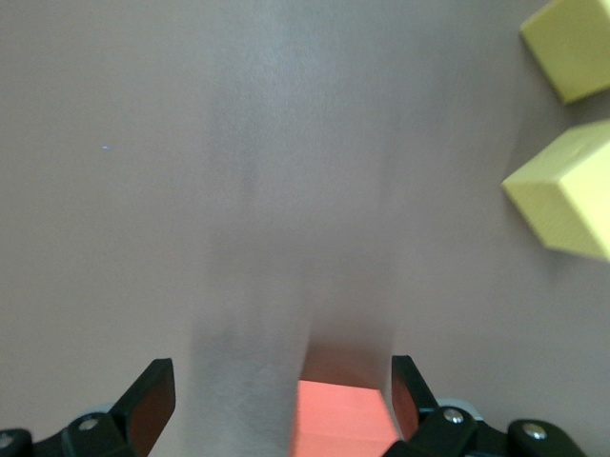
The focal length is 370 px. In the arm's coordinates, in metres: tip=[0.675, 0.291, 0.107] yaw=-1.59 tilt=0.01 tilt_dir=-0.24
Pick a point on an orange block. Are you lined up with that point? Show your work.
Orange block: at (341, 421)
Where the gripper would land: (290, 295)
Error right in the image ≈ 0.033 m
Error up in the image ≈ -0.071 m
Image right, in the arm's axes = (cos(yaw), sin(yaw)) = (cos(-1.59), sin(-1.59)) = (-0.019, -1.000)
Image up, in the arm's axes = (-sin(yaw), cos(yaw)) = (1.000, -0.019)
Move = error right · image right + error up · image up = 0.033 · (-0.019, -1.000) + (-0.071) · (1.000, -0.019) = (-0.072, -0.032) m
Target = tip + move = (0.675, 0.291) + (-0.072, -0.032) = (0.603, 0.259) m
Length of the move = √((-0.072)² + (-0.032)²) = 0.079 m
Lined up (within 0.02 m)? 0.079 ≥ 0.02, so no
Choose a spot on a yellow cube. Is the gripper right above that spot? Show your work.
Yellow cube: at (566, 35)
Where the gripper would land: (290, 295)
Error right in the image ≈ 0.177 m
Error up in the image ≈ 0.170 m
Image right, in the arm's axes = (cos(yaw), sin(yaw)) = (cos(-1.59), sin(-1.59)) = (-0.019, -1.000)
Image up, in the arm's axes = (-sin(yaw), cos(yaw)) = (1.000, -0.019)
Move = error right · image right + error up · image up = 0.177 · (-0.019, -1.000) + 0.170 · (1.000, -0.019) = (0.167, -0.180) m
Target = tip + move = (0.675, 0.291) + (0.167, -0.180) = (0.842, 0.111) m
Length of the move = √(0.167² + (-0.180)²) = 0.246 m
Lined up (within 0.02 m)? 0.246 ≥ 0.02, so no
